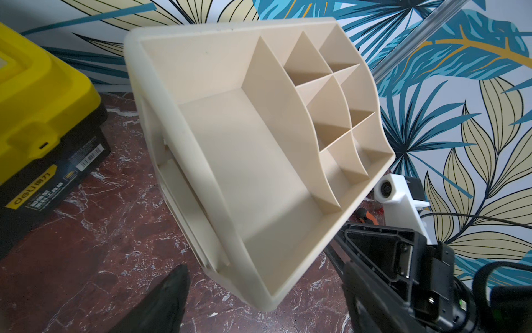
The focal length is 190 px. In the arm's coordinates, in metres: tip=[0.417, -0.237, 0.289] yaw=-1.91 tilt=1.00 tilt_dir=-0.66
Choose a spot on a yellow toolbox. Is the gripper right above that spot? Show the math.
Yellow toolbox: pixel (54, 146)
Going straight down, the gripper lands at: (257, 270)
Error right in the picture ≈ -0.170 m
Error up in the picture ≈ 0.103 m
Picture right, in the arm's axes = (cos(yaw), sin(yaw)) = (cos(-1.91), sin(-1.91)) = (-0.333, -0.943)
Picture up, in the arm's axes = (-sin(yaw), cos(yaw)) = (0.943, -0.333)
Move = error right × picture right + error up × picture up = -0.170 × (-0.333, -0.943) + 0.103 × (0.943, -0.333) = (0.154, 0.126) m
New position = tip + move = (0.417, -0.237) + (0.154, 0.126) = (0.571, -0.111) m
Length of the move = √(0.154² + 0.126²) = 0.199 m
Lined up (within 0.02 m)? 0.199 ≥ 0.02, so no
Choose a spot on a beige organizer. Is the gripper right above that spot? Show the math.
Beige organizer: pixel (257, 98)
Going straight down, the gripper lands at: (257, 270)
Error right in the picture ≈ 0.005 m
Error up in the picture ≈ 0.134 m
Picture right, in the arm's axes = (cos(yaw), sin(yaw)) = (cos(-1.91), sin(-1.91)) = (-0.333, -0.943)
Picture up, in the arm's axes = (-sin(yaw), cos(yaw)) = (0.943, -0.333)
Move = error right × picture right + error up × picture up = 0.005 × (-0.333, -0.943) + 0.134 × (0.943, -0.333) = (0.125, -0.049) m
New position = tip + move = (0.417, -0.237) + (0.125, -0.049) = (0.542, -0.286) m
Length of the move = √(0.125² + (-0.049)²) = 0.134 m
Lined up (within 0.02 m)? 0.134 ≥ 0.02, so no
